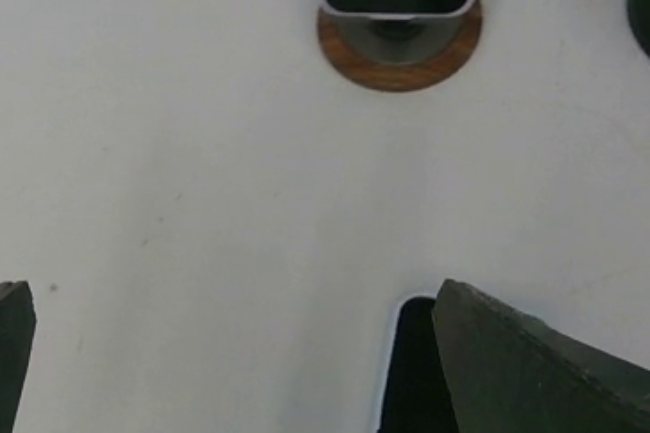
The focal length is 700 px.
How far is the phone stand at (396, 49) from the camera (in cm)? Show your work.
Physical size ≈ 8.4 cm
Edge pixels: (324, 54), (476, 45)
Size in pixels = √((476 − 324)² + (54 − 45)²) = 152 px
Distance = focal length × physical size / size in pixels = 700 × 8.4 / 152 = 38.7 cm
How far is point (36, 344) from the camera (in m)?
0.378
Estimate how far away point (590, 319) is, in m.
0.327
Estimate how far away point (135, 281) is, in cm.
38.0
